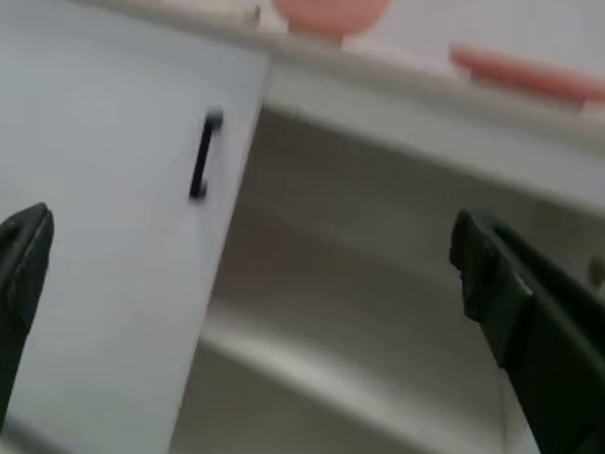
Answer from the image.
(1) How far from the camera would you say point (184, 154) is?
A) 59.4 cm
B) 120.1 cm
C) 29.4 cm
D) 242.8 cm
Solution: A)
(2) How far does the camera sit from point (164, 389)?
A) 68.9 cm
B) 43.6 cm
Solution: A)
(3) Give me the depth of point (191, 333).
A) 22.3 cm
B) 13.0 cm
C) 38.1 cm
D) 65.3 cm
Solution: D)
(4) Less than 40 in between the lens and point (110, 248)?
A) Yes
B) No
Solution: A)
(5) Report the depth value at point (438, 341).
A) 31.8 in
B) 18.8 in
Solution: A)
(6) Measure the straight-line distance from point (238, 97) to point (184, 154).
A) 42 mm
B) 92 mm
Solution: B)
